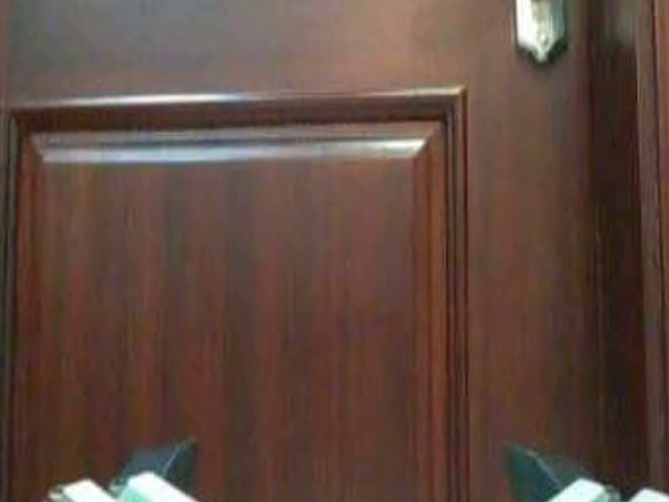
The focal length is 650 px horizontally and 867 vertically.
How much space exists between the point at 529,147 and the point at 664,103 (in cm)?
13.0

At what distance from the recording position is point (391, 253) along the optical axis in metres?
0.602

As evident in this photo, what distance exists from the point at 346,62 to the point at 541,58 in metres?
0.180

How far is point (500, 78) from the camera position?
0.604 meters

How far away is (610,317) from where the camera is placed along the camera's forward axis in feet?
1.805

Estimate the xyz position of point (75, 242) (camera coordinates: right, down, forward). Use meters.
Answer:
(-0.251, -0.007, 0.620)

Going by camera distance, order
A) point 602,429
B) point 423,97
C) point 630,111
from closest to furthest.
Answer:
point 630,111 → point 602,429 → point 423,97

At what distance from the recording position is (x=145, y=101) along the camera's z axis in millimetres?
623

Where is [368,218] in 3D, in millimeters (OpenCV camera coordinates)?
(31, -23, 605)

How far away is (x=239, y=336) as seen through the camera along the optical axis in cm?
60.6

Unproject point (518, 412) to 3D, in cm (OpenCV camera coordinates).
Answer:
(16.5, 10.8, 58.4)

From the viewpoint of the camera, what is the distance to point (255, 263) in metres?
0.609

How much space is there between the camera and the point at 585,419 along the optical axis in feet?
1.881

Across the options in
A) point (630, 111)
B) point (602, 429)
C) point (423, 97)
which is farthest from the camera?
point (423, 97)

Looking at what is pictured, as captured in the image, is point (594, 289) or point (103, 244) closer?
point (594, 289)

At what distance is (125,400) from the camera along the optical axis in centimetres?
61.0

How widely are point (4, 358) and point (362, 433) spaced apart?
1.143 ft

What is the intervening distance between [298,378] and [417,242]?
145mm

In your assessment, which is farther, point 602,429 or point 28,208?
point 28,208

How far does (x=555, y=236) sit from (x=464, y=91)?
0.129 meters

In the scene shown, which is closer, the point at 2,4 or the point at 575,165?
the point at 575,165

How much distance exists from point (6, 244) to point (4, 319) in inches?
2.16

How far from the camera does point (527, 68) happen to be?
0.602 meters
